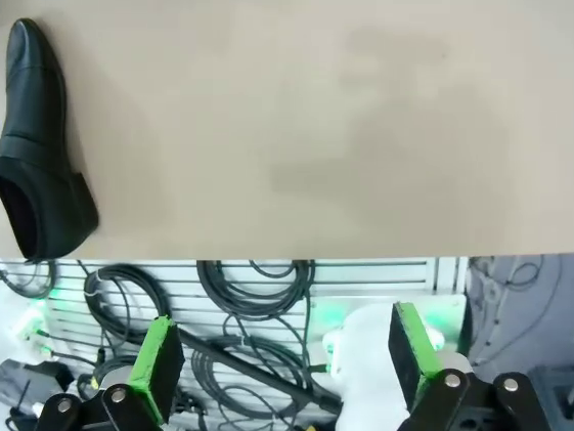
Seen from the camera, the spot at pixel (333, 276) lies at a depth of 52.7 centimetres.
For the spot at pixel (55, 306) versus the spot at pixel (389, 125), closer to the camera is the spot at pixel (389, 125).
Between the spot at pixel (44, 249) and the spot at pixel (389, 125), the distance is 35.0 centimetres.
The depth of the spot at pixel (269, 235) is 35.6 centimetres.
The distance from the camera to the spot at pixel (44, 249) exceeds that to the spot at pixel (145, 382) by 22.7 centimetres.
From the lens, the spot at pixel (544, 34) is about 23.0 centimetres away.
